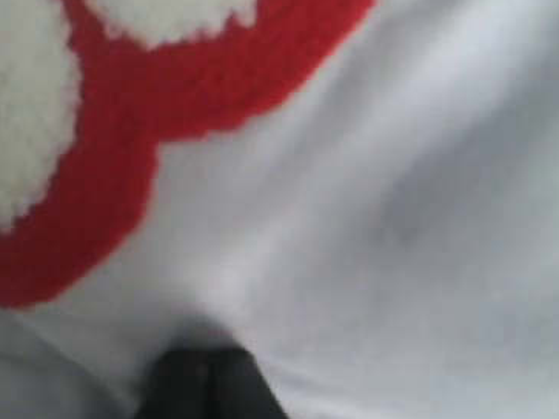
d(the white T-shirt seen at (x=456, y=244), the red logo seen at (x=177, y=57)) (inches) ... 2.0
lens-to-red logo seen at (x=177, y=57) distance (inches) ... 4.0
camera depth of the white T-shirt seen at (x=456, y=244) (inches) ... 4.6
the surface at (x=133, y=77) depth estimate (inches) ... 4.0
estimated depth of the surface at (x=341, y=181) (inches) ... 4.4
